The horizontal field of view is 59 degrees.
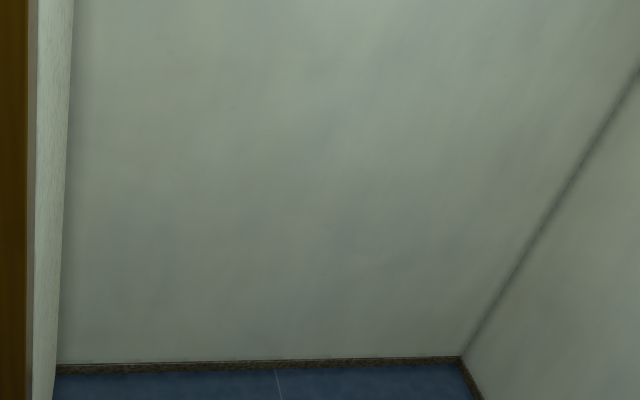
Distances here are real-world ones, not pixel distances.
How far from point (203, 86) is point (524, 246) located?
44.46 inches

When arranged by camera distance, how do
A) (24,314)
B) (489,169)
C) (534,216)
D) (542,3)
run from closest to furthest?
(24,314), (542,3), (489,169), (534,216)

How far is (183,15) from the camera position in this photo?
109.0 centimetres

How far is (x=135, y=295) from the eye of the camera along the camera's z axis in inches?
58.41

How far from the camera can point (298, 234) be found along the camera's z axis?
1.50 meters

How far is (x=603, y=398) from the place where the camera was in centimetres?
147.3

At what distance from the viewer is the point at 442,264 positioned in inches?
67.75

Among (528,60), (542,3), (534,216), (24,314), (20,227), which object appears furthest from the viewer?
(534,216)

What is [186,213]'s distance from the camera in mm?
1368

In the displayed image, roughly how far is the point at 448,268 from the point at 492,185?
1.028 feet

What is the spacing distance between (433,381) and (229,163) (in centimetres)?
113.9

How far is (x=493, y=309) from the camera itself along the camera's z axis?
1.90m

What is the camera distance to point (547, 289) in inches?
66.36

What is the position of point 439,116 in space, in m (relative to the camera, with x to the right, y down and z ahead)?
(0.294, -0.206, 1.387)

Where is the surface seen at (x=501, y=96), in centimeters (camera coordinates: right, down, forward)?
(45.0, -25.7, 139.8)

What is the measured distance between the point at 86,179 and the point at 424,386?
51.33 inches

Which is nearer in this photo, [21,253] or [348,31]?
[21,253]

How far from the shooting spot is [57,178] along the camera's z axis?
3.328ft

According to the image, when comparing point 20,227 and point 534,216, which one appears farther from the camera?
point 534,216

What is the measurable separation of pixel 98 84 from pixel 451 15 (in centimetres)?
75.9

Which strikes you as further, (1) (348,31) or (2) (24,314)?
(1) (348,31)

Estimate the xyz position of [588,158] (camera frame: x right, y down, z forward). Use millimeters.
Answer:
(755, -117, 1584)

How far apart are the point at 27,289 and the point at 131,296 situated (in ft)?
2.60
